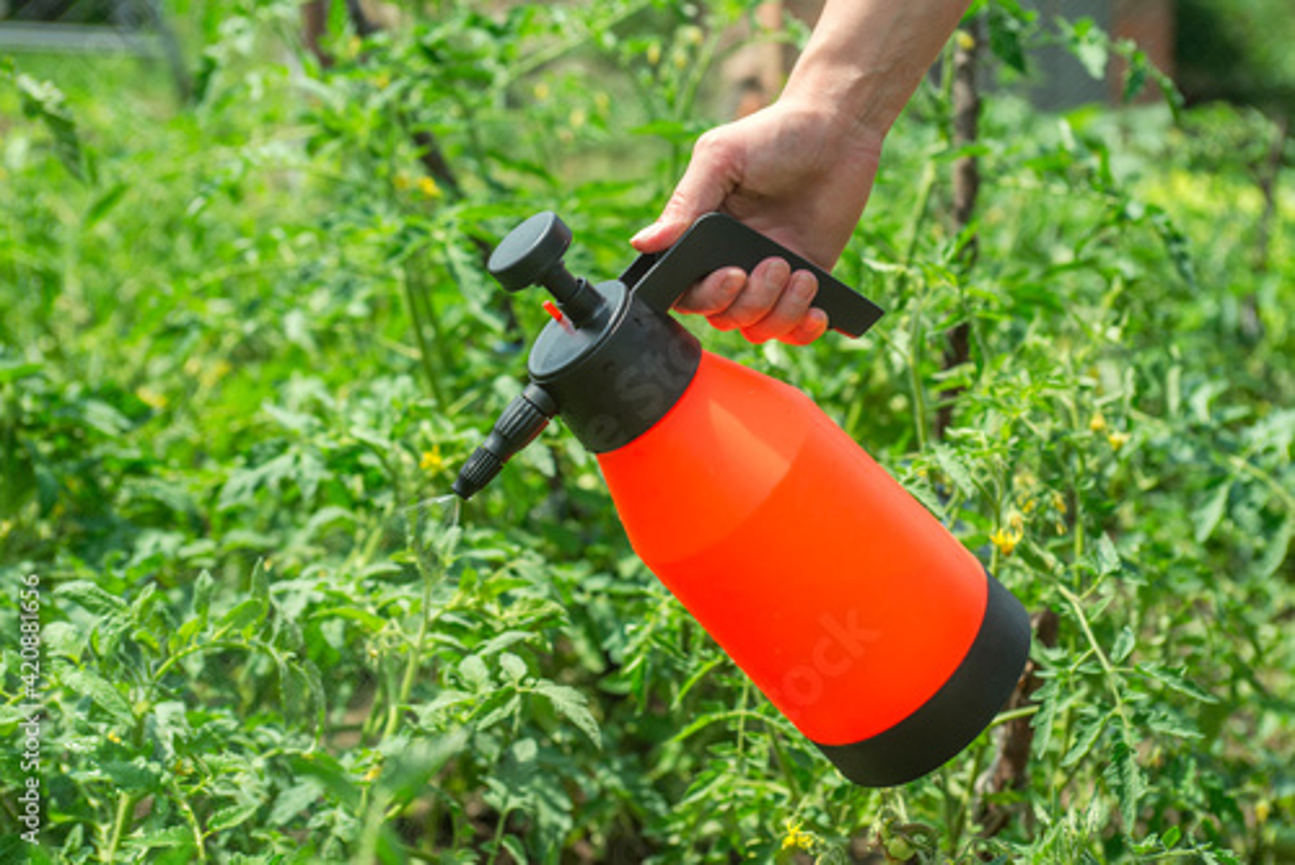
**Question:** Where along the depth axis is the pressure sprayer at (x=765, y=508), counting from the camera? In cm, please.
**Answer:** The pressure sprayer at (x=765, y=508) has a depth from the camera of 76.6 cm.

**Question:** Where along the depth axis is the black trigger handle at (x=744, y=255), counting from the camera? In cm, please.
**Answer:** The black trigger handle at (x=744, y=255) has a depth from the camera of 83.0 cm.

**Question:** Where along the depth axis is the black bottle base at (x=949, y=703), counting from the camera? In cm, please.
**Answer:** The black bottle base at (x=949, y=703) has a depth from the camera of 79.6 cm.

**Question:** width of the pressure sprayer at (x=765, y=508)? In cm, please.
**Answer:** The pressure sprayer at (x=765, y=508) measures 15.0 cm across.

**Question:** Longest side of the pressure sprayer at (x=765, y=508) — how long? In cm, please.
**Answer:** Physically, the pressure sprayer at (x=765, y=508) is about 29.8 cm in length.

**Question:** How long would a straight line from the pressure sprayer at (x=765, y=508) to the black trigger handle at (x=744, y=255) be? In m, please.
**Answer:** From the pressure sprayer at (x=765, y=508) to the black trigger handle at (x=744, y=255) it is 0.132 m.

